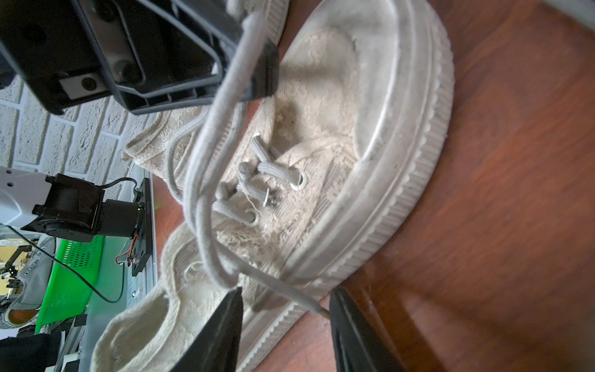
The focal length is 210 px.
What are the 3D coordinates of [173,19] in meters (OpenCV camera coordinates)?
(-0.038, -0.051, 0.069)

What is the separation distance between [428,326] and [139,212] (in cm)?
46.3

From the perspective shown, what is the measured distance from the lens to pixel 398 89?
2.70 inches

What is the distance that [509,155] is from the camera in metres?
0.077

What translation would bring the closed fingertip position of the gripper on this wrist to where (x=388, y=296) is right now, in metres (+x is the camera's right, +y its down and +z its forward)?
(0.046, -0.002, 0.001)

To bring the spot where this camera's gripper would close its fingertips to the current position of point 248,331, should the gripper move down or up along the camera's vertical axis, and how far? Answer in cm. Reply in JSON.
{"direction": "down", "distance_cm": 2.6}

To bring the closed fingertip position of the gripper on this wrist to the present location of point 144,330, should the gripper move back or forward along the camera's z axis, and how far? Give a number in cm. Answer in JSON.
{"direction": "forward", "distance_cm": 2.5}

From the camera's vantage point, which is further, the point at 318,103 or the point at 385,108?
the point at 318,103

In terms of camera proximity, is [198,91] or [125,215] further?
[125,215]

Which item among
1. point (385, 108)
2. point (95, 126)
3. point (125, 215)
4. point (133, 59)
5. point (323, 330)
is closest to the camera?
point (385, 108)

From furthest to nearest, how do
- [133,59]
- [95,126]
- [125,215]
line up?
[95,126]
[125,215]
[133,59]

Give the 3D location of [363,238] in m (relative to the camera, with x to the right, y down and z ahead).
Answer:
(0.032, 0.022, 0.087)

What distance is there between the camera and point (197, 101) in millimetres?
87

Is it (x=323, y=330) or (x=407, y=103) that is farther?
(x=323, y=330)

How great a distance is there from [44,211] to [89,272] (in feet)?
1.353

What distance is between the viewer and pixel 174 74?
9.8 cm

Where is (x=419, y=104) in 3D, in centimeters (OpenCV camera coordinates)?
(4.5, -2.5, 7.1)

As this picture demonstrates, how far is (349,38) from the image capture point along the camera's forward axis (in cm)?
8.5

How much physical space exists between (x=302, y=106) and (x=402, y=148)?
0.050 meters

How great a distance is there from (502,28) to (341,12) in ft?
0.216

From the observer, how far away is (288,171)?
9.4cm

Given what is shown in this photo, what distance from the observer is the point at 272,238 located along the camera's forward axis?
9.5 centimetres

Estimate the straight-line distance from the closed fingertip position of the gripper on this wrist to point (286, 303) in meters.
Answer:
0.018

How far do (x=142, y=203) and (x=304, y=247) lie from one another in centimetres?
43.7

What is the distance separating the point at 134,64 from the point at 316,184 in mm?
92

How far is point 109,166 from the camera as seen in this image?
0.619 meters

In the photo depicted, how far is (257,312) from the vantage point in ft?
0.354
